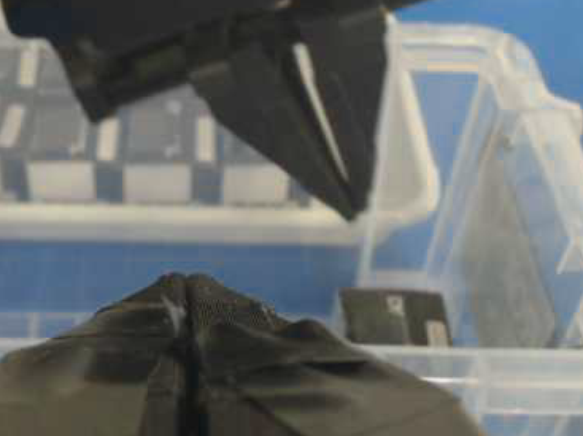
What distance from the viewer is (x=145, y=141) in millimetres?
490

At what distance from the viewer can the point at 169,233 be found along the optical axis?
0.52m

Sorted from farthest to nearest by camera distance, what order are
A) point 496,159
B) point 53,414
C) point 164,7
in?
1. point 496,159
2. point 164,7
3. point 53,414

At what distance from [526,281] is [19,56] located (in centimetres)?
24.1

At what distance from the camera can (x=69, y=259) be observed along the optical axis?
516 mm

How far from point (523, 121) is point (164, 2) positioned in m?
0.20

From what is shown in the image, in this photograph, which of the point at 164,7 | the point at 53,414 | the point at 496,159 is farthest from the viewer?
the point at 496,159

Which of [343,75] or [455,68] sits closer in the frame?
[343,75]

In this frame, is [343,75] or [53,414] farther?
[343,75]

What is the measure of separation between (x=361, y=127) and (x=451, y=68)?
0.16 m

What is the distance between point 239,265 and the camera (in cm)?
53.3

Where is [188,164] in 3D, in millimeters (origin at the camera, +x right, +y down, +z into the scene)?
(-51, -27, 501)

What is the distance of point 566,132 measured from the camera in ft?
1.35

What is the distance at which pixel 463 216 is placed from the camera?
0.49 m

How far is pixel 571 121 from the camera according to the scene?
42.1 centimetres

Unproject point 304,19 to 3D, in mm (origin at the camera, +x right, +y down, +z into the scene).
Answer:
(4, -58, 296)

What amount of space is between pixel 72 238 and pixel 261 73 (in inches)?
9.71

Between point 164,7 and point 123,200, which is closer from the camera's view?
point 164,7

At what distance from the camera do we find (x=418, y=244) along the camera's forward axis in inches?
20.64

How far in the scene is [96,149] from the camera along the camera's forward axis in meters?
0.49

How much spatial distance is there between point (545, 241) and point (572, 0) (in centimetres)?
52.1

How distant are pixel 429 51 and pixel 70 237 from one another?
20.1 centimetres

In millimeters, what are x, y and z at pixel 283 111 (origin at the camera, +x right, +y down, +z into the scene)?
(-2, -32, 305)
